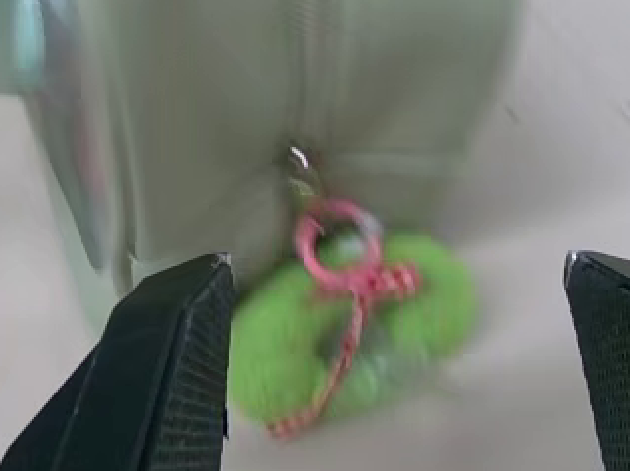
- Pixel (283, 108) from the green plush keychain at (348, 322), distance?
A) 0.03 m
B) 0.06 m
- B) 0.06 m
- How far back from the lens is pixel (138, 396)?
A) 0.07 m
B) 0.13 m
- A) 0.07 m
- How far is the green plush keychain at (348, 322) from where the picture was taken?
A) 0.10 m
B) 0.19 m
- B) 0.19 m
- please estimate depth for pixel (595, 275)
A) 0.15 m
B) 0.09 m
- B) 0.09 m
- Out of pixel (283, 108) and pixel (587, 338), which one is the farther away?
A) pixel (587, 338)
B) pixel (283, 108)
- B) pixel (283, 108)
- distance from camera to pixel (309, 38)?
A) 0.34 m
B) 0.23 m
C) 0.15 m
- C) 0.15 m
- Depth reading at pixel (297, 10)?
A) 0.27 m
B) 0.15 m
C) 0.08 m
D) 0.51 m
- B) 0.15 m
